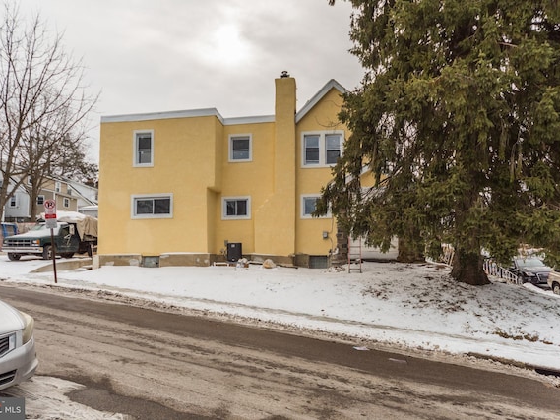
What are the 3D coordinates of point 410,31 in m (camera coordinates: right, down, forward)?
(2.80, -3.82, 7.96)

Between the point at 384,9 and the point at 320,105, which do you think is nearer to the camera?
the point at 384,9

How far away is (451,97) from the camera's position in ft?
22.8

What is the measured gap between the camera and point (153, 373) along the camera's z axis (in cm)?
479

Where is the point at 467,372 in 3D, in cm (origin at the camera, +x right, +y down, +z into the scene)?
(292, 252, 579)

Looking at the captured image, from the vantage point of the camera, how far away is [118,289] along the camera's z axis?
11533 mm

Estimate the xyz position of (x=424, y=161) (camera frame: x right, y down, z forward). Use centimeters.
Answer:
(352, -117, 904)

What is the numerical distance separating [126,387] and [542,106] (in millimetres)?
8021

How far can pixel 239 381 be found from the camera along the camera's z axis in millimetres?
4708

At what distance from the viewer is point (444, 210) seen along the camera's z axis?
748 cm

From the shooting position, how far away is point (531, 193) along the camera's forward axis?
7.49m

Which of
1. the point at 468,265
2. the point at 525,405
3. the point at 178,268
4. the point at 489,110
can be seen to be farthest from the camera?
the point at 178,268

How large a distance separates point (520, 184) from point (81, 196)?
5171 centimetres

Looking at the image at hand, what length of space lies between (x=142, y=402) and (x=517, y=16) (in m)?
9.13

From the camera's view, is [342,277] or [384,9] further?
[342,277]

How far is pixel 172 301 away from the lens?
33.0 ft

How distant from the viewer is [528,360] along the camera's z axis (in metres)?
6.60

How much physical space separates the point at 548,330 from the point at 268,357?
6802 millimetres

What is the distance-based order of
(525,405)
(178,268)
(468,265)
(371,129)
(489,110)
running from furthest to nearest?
(178,268) → (468,265) → (371,129) → (489,110) → (525,405)

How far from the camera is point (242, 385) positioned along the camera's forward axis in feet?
15.1

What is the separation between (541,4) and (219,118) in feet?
39.4

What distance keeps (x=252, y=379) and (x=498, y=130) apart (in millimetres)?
7077

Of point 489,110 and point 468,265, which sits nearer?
point 489,110
